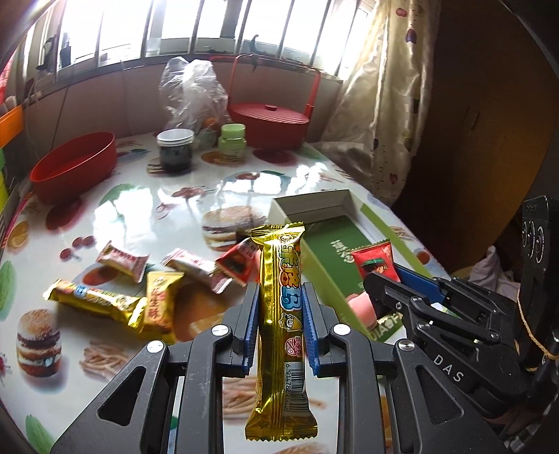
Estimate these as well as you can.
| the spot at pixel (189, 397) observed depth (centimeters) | 4.4 |
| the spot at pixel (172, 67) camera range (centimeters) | 31.7 |
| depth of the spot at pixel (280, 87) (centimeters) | 58.6 |
